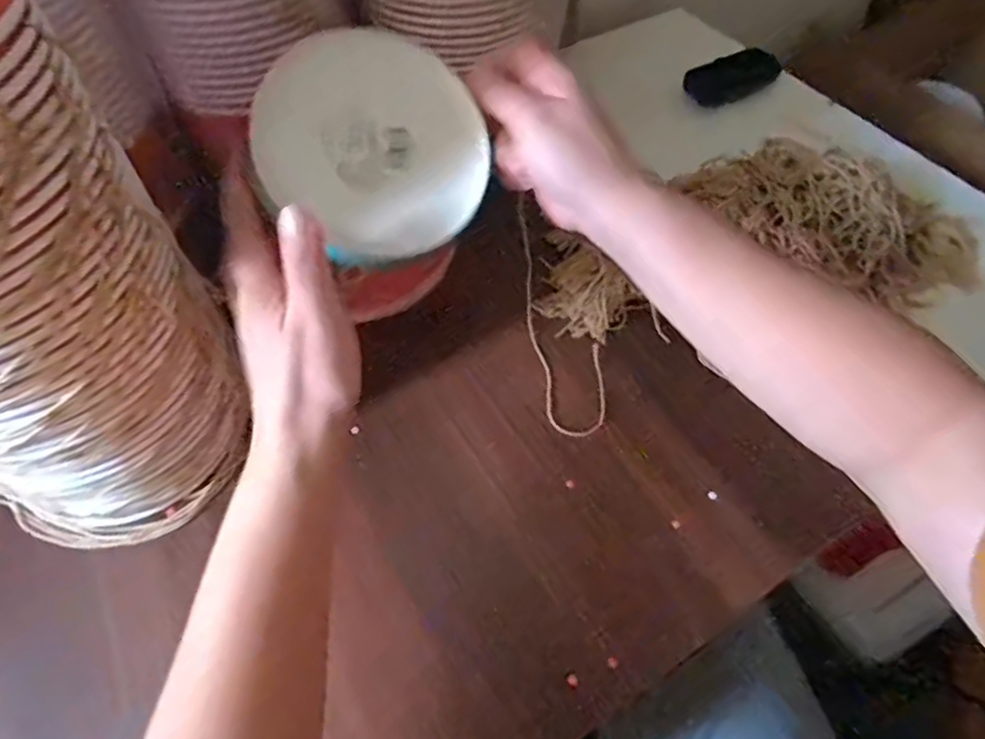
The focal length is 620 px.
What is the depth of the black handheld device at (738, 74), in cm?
68.0
